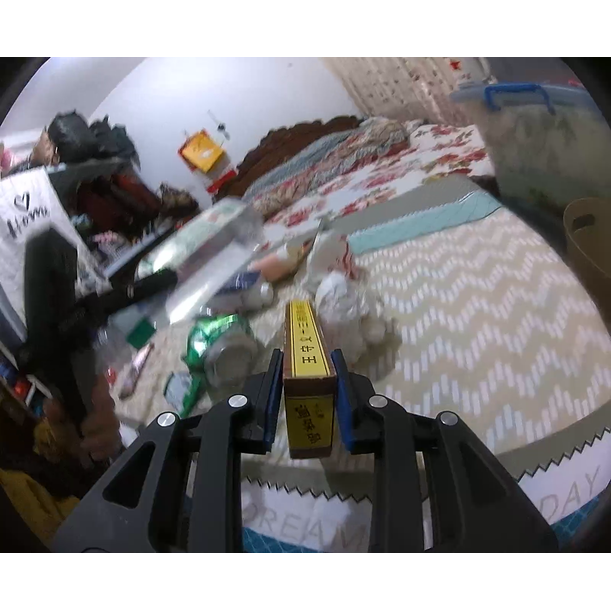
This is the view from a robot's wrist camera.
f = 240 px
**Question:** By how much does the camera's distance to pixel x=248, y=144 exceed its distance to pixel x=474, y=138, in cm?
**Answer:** 127.7 centimetres behind.

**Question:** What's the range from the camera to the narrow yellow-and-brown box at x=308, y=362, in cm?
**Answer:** The depth is 10.0 centimetres.

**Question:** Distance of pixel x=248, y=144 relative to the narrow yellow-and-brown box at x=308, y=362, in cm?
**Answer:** Around 248.2 centimetres, point to point.

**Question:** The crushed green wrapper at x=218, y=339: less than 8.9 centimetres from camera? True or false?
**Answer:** false

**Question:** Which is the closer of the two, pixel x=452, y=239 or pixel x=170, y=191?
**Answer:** I'd say pixel x=452, y=239.

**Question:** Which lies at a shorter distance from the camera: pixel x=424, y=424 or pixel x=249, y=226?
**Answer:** Pixel x=424, y=424 is closest.

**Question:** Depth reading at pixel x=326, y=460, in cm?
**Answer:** 13.7 centimetres or so.

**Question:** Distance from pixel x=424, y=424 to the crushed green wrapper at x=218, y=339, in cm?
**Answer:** Around 20.0 centimetres.

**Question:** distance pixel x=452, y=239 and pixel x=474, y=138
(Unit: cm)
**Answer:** Close to 94.7 centimetres.

